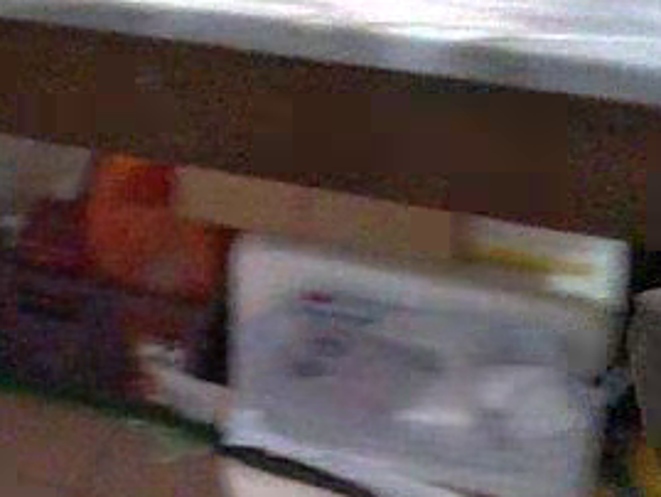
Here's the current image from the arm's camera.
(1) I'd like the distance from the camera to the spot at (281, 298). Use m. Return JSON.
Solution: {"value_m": 1.010}
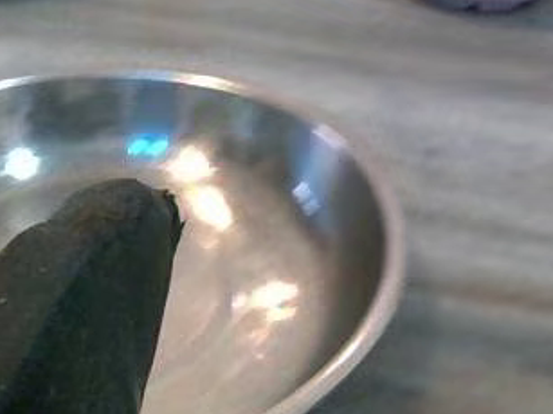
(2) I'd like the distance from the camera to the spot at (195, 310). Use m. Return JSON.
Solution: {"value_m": 0.191}
